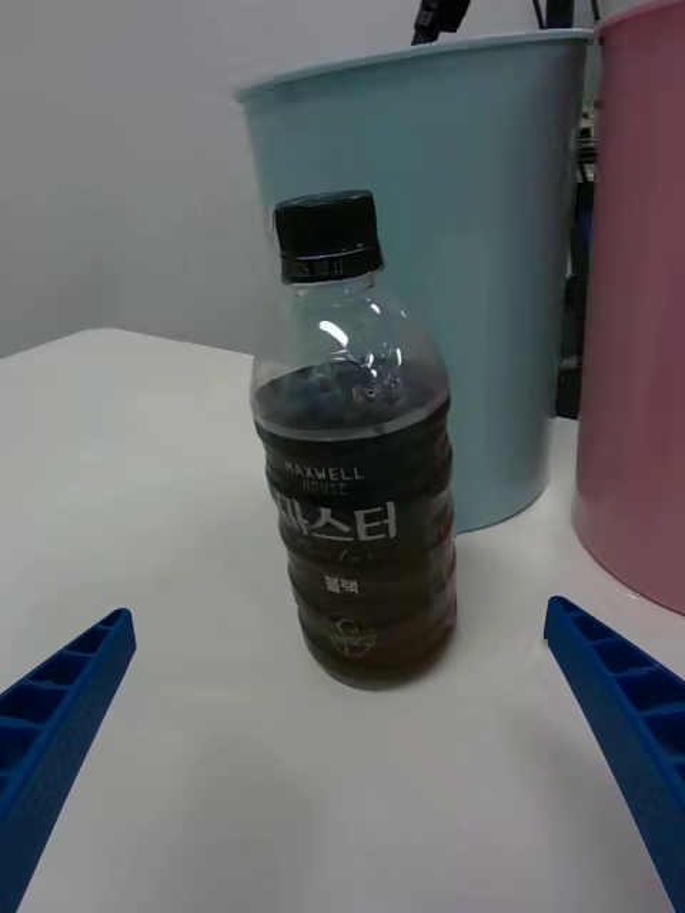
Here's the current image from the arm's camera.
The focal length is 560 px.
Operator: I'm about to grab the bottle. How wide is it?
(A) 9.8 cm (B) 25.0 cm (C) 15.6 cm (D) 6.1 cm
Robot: D
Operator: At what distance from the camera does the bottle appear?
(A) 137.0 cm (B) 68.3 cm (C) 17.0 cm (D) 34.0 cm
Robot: C
